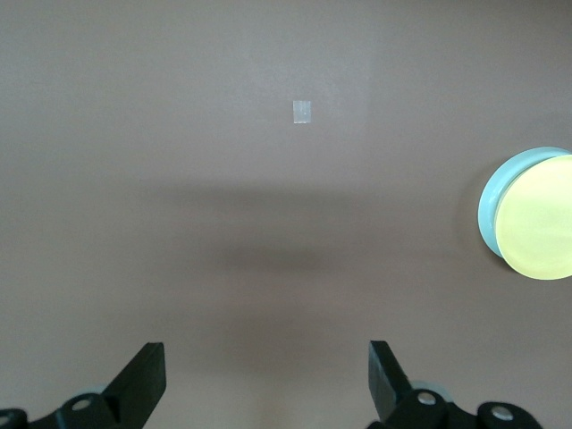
(1) Give me the range from the camera to the stacked plates at (x=532, y=215).
Solution: The depth is 487 millimetres.
(2) depth from camera for the surface at (x=341, y=308)
Solution: It's roughly 555 millimetres from the lens.
(3) How far away does the surface at (x=357, y=273) sit from the point where this was shot?
Solution: 541 millimetres.
(4) camera to the surface at (x=180, y=204) distance pls
Solution: The depth is 509 millimetres.
(5) Depth to the surface at (x=456, y=187), please.
Solution: 512 millimetres or so.
(6) In this picture, how far from the camera is the surface at (x=313, y=148)?
Solution: About 494 millimetres.
